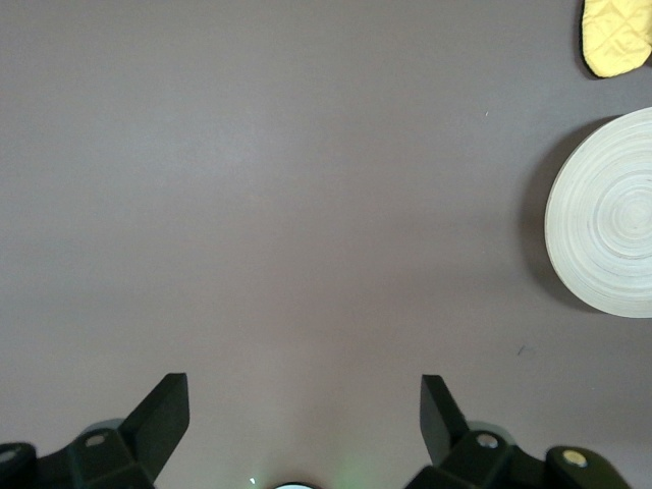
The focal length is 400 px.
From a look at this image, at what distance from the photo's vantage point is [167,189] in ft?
2.010

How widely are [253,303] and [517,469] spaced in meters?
0.568

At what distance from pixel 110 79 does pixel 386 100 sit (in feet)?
1.357

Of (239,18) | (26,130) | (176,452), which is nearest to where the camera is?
(239,18)

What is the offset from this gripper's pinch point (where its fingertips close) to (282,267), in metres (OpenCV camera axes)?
(-0.063, -0.033, 0.462)

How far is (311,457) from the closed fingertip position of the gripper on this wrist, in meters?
0.606

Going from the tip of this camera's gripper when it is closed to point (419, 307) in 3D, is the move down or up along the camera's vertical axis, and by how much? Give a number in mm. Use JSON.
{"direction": "down", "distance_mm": 31}

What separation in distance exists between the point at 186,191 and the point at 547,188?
1.803 ft

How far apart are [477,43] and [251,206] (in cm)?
40.4

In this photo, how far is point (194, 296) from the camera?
25.31 inches

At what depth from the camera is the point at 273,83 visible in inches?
22.66

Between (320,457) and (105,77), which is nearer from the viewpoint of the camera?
(105,77)

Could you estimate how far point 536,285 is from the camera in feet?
2.024

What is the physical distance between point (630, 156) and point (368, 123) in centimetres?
37.4

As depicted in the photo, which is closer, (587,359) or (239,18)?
(239,18)

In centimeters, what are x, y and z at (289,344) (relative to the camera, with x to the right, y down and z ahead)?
(-6.5, 15.8, 65.1)

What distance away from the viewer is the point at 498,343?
2.086 ft

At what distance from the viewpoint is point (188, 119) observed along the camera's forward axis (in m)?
0.592

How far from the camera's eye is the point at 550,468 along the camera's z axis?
9.6 centimetres

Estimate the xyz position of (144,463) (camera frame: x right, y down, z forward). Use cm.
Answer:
(-5.6, 6.5, 11.9)

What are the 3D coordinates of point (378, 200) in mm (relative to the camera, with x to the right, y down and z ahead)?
(75, -74, 600)

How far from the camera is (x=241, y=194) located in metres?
0.607

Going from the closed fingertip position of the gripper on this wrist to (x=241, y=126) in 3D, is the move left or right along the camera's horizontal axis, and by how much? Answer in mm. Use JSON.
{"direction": "left", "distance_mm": 120}

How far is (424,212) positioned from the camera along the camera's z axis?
0.601 metres

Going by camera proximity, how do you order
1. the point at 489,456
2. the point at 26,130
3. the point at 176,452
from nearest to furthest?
the point at 489,456, the point at 26,130, the point at 176,452

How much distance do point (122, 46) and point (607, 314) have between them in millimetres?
849
